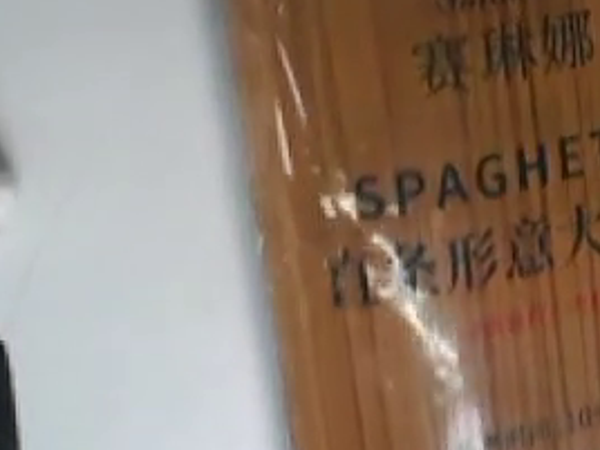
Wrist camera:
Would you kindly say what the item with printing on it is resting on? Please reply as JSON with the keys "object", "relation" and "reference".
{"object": "spaghetti package", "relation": "on", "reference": "white surface"}

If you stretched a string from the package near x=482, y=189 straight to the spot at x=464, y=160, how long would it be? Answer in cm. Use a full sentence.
The actual distance between the package near x=482, y=189 and the spot at x=464, y=160 is close to 0.7 cm.

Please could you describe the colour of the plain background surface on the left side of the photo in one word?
White

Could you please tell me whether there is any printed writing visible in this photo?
Yes, there is.

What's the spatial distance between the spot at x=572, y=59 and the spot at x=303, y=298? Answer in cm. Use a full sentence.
As the crow flies, the spot at x=572, y=59 to the spot at x=303, y=298 is 6.6 cm.

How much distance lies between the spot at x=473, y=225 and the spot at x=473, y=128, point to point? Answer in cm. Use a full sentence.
The estimated distance from the spot at x=473, y=128 to the spot at x=473, y=225 is 1.8 cm.

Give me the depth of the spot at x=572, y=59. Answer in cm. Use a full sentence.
In this image, the depth of the spot at x=572, y=59 is roughly 19.4 cm.

